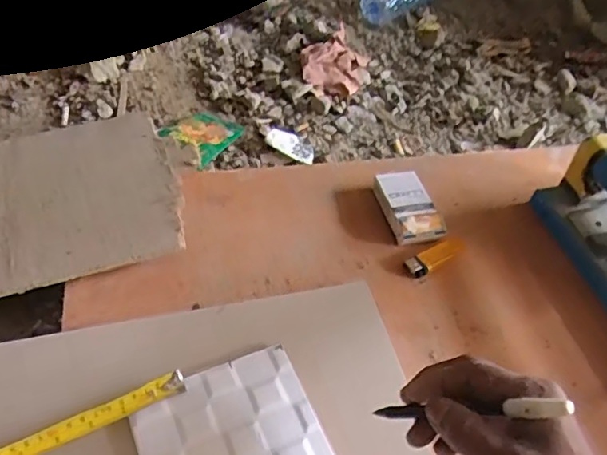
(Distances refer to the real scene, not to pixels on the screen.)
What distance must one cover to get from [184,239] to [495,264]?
1.087 feet

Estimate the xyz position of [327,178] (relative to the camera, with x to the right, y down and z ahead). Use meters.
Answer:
(0.029, -0.059, 0.671)

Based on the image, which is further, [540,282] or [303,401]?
[540,282]

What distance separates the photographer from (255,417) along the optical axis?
0.45 m

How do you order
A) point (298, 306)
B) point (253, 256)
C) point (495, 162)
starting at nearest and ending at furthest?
point (298, 306) < point (253, 256) < point (495, 162)

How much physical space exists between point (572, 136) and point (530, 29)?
0.33 meters

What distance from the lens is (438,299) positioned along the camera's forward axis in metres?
0.57

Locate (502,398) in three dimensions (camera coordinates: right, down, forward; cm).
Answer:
(11.9, 10.3, 33.3)

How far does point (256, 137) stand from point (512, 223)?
0.34 meters

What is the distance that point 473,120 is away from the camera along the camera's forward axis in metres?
0.81

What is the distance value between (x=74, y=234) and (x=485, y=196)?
464 millimetres

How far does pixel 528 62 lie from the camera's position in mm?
935

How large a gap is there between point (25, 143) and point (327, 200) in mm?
357

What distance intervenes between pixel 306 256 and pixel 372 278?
0.07 metres

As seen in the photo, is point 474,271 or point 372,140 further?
point 372,140

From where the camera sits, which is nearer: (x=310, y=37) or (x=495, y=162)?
(x=495, y=162)

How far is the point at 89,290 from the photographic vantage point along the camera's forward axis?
525 mm

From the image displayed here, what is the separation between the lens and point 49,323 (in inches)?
21.04

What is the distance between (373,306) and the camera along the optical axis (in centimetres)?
53.6

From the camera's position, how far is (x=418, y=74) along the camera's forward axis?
893 millimetres

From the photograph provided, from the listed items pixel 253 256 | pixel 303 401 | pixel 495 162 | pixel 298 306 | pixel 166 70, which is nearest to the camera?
pixel 303 401

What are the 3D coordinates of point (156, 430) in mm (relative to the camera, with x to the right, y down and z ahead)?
(-116, 160, 437)

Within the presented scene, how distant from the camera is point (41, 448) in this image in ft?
1.35
